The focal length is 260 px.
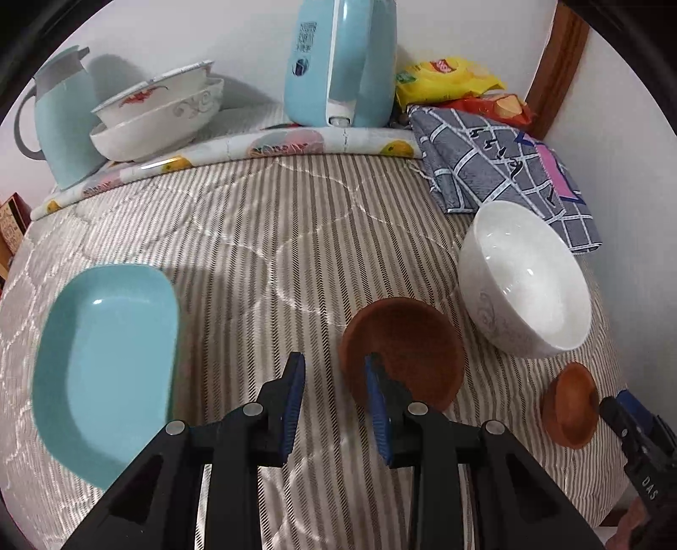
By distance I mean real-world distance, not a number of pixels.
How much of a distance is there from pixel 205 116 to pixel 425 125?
248 millimetres

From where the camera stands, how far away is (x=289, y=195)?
0.221m

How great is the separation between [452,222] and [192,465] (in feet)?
0.851

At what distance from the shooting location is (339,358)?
15.8 centimetres

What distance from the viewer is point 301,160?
247 mm

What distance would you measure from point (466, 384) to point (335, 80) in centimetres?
28.0

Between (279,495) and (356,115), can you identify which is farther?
(356,115)

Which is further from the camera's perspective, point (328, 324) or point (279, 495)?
point (328, 324)

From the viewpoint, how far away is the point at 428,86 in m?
0.256

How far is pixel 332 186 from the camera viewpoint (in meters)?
0.231

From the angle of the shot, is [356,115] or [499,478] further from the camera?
[356,115]

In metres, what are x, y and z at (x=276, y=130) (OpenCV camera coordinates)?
(-0.061, -0.174, 0.232)

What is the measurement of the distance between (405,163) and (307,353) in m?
0.237

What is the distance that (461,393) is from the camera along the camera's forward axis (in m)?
0.151

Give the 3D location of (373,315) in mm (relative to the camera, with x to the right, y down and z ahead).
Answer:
(22, 12, 143)

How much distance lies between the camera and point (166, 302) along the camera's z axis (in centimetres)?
13.0

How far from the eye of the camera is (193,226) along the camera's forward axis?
0.649 ft

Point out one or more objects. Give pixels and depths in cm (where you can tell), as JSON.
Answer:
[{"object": "white bowl", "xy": [525, 279], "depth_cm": 17.4}, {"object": "pale thermos", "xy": [59, 114]}, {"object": "teal plate", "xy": [106, 364]}, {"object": "larger brown bowl", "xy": [406, 351], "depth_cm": 14.7}, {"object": "blue kettle", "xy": [339, 64]}]
